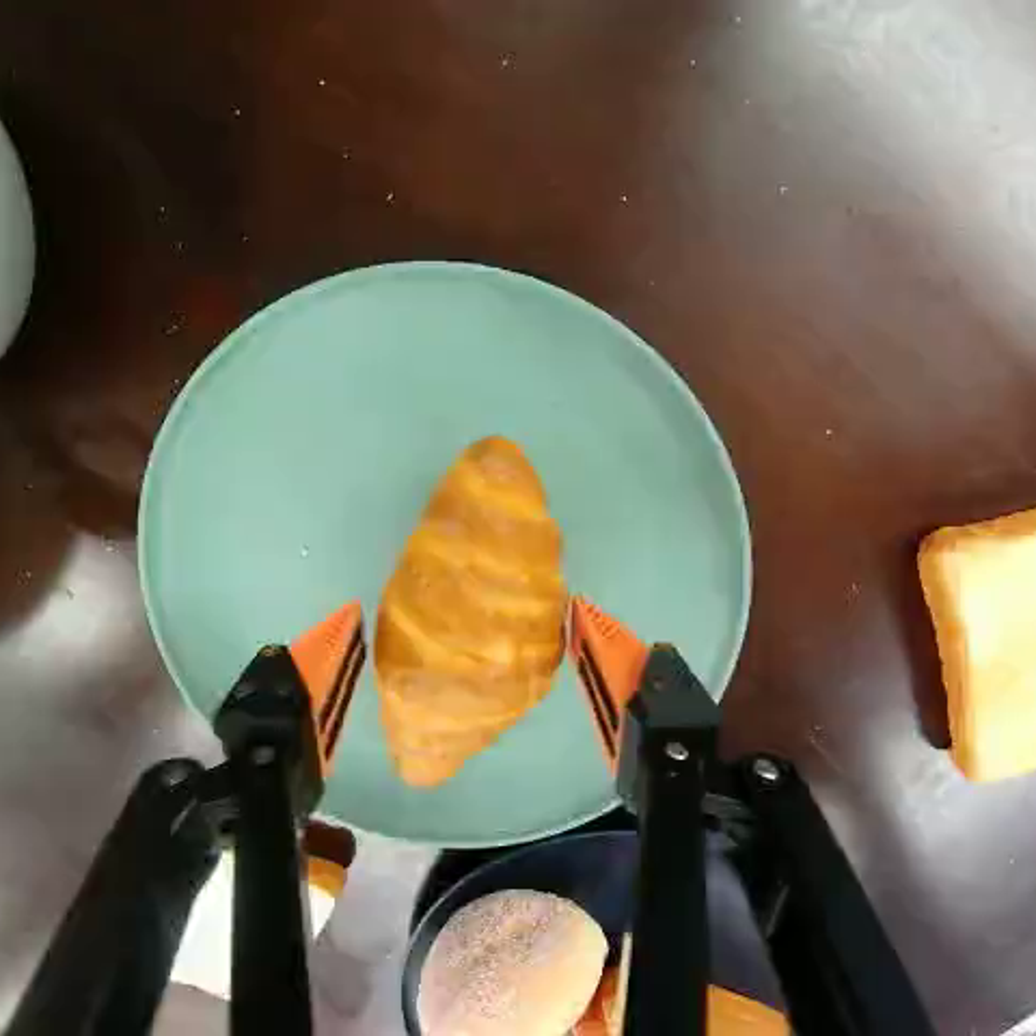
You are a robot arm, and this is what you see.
The length of the croissant at (478, 581) is what? [inches] A rough figure will do.
5 inches
I'm wondering whether the croissant at (478, 581) is less wide than 5 inches.
yes
What is the depth value of the green plate at (266, 430)? [inches] A rough figure will do.
8 inches
